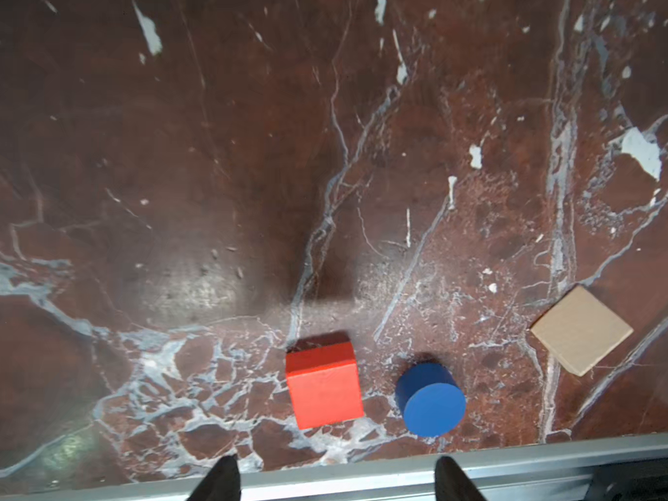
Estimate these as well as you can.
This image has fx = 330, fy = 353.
Q: Would moving the blue disc at (432, 401) leftward in the camera view bring it horizontally closer to the red cube at (321, 370)?
A: yes
Q: If paper is unrolled rightward across the image from beyond both, which of the blue disc at (432, 401) or the red cube at (321, 370) vanishes under it first?
A: the red cube
